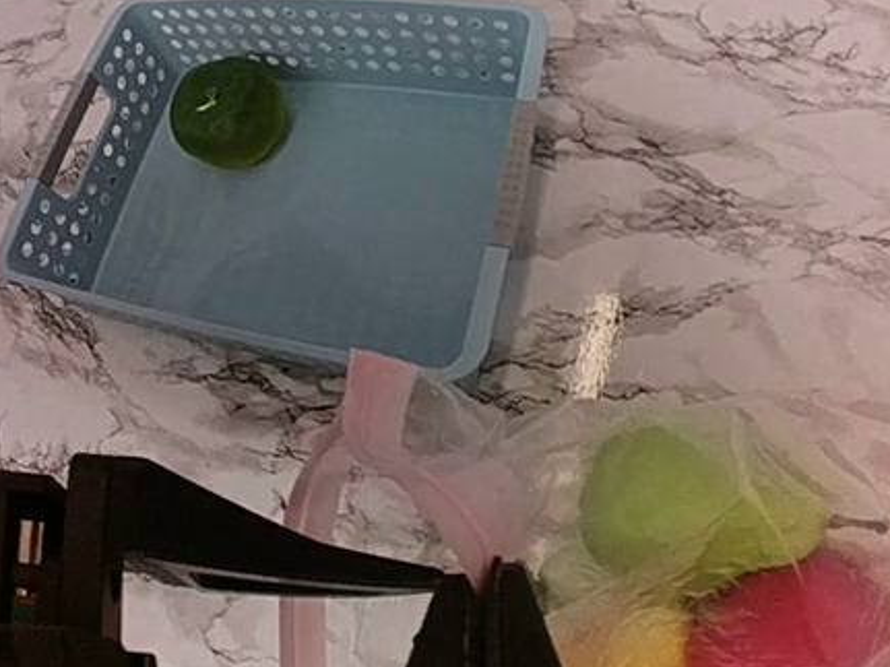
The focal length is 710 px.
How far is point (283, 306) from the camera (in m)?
0.413
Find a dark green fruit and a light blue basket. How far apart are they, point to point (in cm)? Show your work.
Dark green fruit: at (226, 110), depth ≈ 41.5 cm
Light blue basket: at (368, 238), depth ≈ 42.3 cm
Difference in the image plane ≈ 11.8 cm
Depth difference = 42.3 − 41.5 = 0.8 cm
Distance = √(difference in the image plane² + depth difference²) = √(11.8² + 0.8²) = 11.8 cm
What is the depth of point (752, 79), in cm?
43.6
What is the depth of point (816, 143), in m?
0.411
